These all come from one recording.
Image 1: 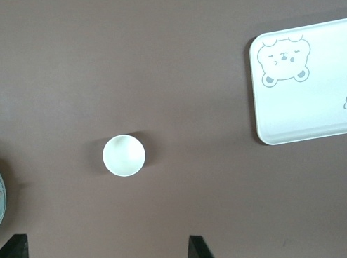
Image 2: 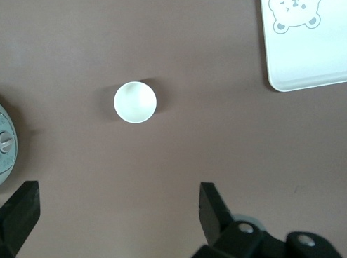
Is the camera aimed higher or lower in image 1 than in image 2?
Higher.

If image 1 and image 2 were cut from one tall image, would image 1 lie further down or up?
Up.

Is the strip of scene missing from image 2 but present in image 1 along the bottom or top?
Top.

